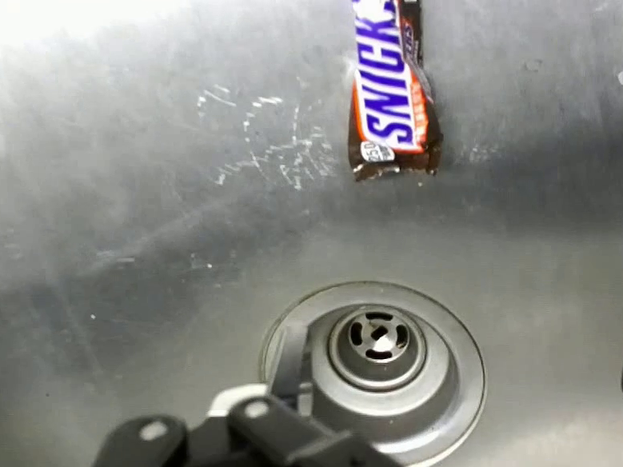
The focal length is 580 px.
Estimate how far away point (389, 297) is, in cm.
27.9
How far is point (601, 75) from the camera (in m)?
0.226
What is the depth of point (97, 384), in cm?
30.6
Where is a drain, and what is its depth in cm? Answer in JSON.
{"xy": [393, 377], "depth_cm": 33.4}
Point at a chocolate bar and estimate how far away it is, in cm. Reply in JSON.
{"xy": [393, 121], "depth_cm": 21.5}
